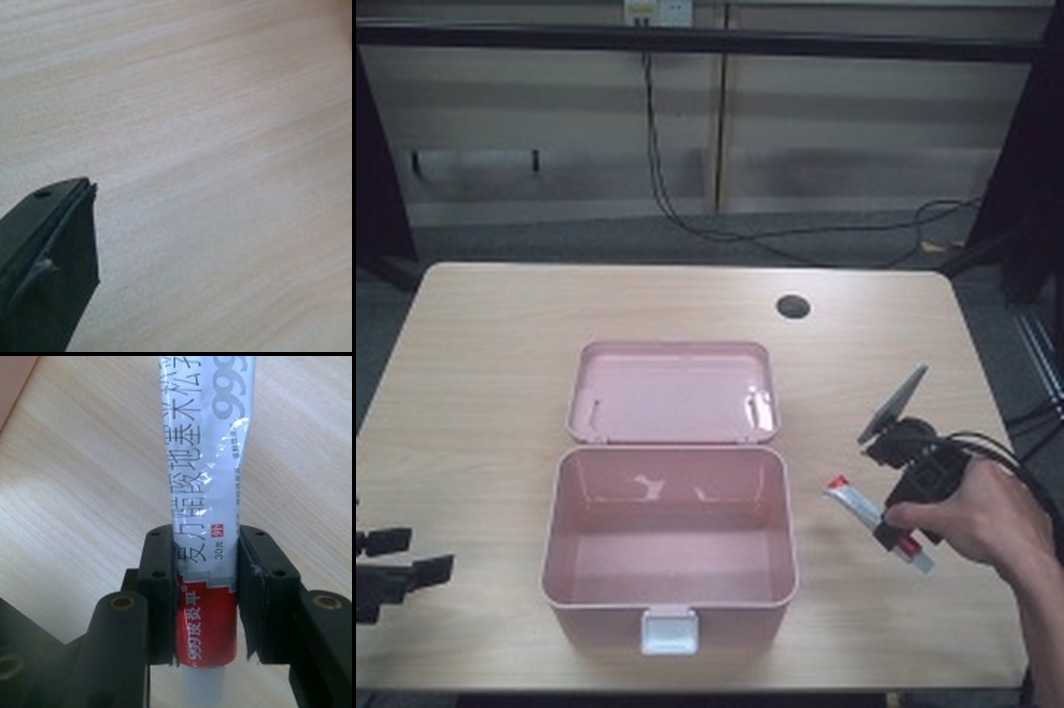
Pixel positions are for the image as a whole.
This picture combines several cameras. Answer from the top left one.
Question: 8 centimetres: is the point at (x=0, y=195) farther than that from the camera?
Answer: Yes

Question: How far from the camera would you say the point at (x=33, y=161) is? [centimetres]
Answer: 17.7 centimetres

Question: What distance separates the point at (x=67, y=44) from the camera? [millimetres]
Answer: 200 millimetres

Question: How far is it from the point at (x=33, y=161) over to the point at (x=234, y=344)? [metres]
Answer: 0.094 metres

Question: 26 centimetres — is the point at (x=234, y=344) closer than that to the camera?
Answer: Yes

